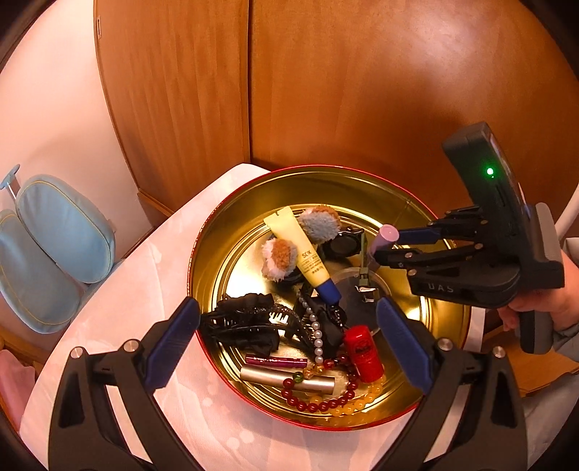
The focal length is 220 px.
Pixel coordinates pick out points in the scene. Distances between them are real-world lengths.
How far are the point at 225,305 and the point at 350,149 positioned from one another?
276mm

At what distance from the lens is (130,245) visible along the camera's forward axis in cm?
101.4

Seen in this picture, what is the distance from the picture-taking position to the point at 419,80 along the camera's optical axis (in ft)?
0.597

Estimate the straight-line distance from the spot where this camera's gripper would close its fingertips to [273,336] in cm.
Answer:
8.0

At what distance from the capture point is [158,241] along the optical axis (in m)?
0.275

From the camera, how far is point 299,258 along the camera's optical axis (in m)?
0.195

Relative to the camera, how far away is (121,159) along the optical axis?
0.746 meters

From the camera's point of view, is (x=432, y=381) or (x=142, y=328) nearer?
(x=432, y=381)

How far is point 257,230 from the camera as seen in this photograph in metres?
0.264

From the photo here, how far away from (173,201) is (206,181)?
294mm

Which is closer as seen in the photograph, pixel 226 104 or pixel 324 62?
pixel 324 62

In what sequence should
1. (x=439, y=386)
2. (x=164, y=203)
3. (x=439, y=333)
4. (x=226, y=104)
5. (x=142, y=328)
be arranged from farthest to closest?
(x=164, y=203)
(x=226, y=104)
(x=142, y=328)
(x=439, y=333)
(x=439, y=386)

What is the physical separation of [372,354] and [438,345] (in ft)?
0.391

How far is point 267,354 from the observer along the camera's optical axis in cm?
18.4

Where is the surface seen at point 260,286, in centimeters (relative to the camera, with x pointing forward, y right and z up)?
(24.2, -3.0, -5.4)

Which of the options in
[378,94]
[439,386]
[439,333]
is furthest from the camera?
[378,94]

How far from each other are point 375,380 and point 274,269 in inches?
5.42

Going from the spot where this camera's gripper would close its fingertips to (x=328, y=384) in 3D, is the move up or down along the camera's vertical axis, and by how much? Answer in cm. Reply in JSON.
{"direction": "down", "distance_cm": 8.9}

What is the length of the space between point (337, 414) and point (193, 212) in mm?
316

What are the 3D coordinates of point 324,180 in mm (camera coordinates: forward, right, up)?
(269, 46, 71)

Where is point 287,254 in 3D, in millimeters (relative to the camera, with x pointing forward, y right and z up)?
(174, 0, -13)

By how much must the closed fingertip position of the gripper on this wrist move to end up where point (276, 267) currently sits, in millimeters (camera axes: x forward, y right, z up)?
(44, -9, 11)

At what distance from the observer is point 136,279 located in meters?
0.237

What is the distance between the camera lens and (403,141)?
0.253 metres

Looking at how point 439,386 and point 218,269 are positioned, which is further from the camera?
point 218,269

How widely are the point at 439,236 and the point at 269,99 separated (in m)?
0.319

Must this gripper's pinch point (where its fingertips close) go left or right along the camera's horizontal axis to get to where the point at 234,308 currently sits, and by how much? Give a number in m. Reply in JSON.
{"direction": "left", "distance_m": 0.043}
